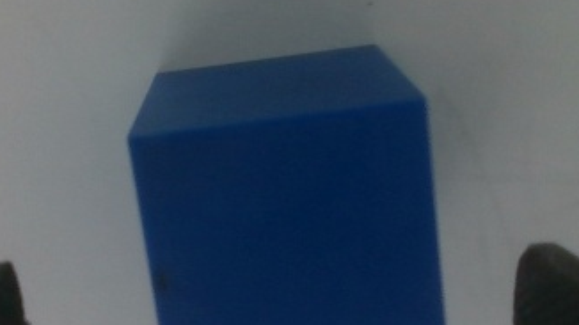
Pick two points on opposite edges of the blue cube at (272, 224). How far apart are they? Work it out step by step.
Physical size ~ 5.0 cm
Edges: (144, 240), (434, 204)
Apparent size = sqrt((434 - 144)**2 + (240 - 204)**2) = 292 px
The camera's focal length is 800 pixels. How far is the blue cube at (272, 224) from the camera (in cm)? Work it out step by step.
Distance from the camera = focal length * physical size / apparent size = 800 * 5.0 / 292 = 13.7 cm
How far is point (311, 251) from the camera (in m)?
0.136
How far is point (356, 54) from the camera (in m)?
0.172
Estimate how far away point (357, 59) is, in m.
0.166
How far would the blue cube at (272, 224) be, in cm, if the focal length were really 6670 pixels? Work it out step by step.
Distance from the camera = focal length * physical size / apparent size = 6670 * 5.0 / 292 = 114.2 cm
